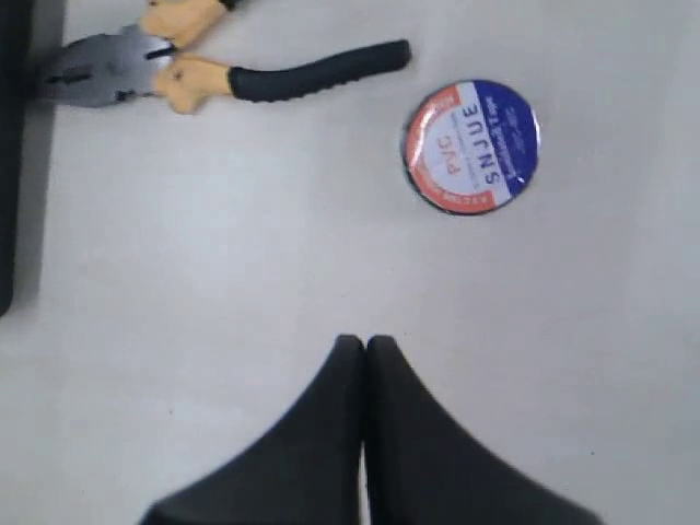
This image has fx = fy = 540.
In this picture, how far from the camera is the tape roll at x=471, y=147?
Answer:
approximately 21 cm
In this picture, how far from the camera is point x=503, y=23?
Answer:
approximately 21 cm
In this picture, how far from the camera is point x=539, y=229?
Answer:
approximately 23 cm
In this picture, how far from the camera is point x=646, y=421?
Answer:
approximately 24 cm
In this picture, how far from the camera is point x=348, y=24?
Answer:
approximately 22 cm
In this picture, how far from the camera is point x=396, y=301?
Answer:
approximately 24 cm
